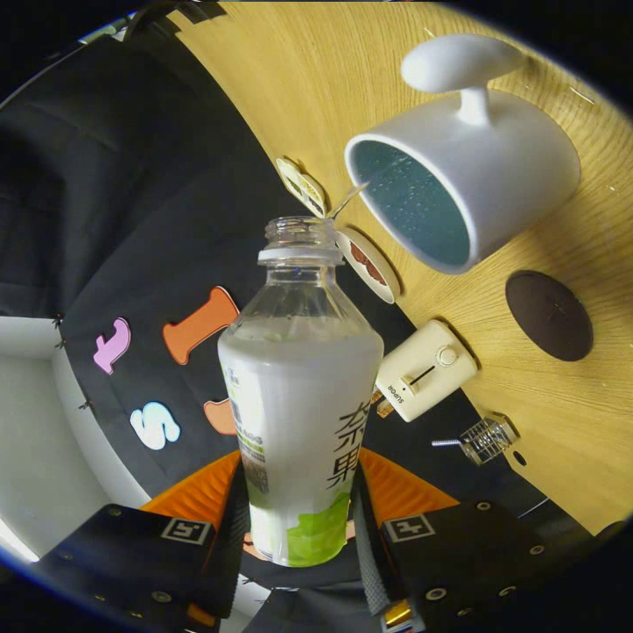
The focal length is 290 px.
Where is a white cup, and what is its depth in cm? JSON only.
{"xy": [469, 165], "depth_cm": 6.8}
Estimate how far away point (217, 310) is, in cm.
85.8
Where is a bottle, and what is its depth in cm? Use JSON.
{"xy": [301, 344], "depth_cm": 8.4}
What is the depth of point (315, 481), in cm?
9.6
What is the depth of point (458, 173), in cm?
6.9
